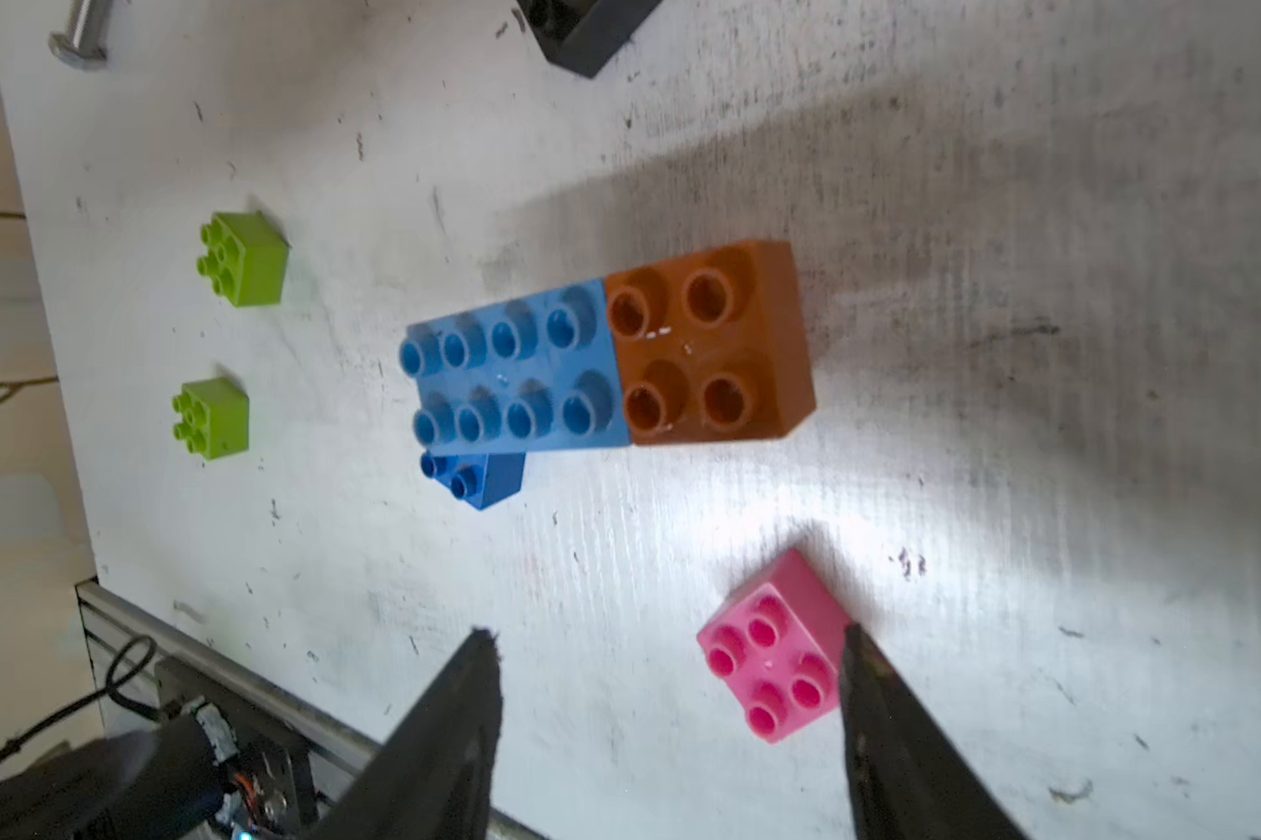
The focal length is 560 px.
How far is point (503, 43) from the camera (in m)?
0.19
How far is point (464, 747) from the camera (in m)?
0.08
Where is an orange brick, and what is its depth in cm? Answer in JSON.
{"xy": [703, 313], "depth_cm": 9.5}
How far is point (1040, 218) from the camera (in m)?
0.12
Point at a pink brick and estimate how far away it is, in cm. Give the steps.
Pixel: (776, 634)
Opposite edges: (730, 689), (841, 608)
Size in the image = √((841 - 730)² + (689 - 608)²) = 137 px
Physical size ≈ 3.6 cm
Distance from the camera = focal length × physical size / size in the image = 560 × 3.6 / 137 = 14.7 cm
